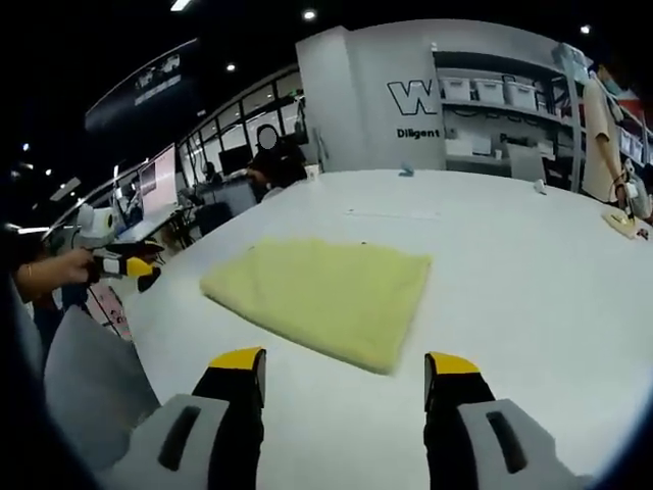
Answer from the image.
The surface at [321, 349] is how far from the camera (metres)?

0.227 metres

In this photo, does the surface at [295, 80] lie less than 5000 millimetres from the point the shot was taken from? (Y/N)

Y

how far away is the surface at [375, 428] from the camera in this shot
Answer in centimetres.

14.2 centimetres

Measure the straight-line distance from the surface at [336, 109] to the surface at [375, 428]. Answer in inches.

112.5 inches

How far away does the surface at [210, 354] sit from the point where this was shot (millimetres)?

235 millimetres

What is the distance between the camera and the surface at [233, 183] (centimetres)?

219.2 centimetres

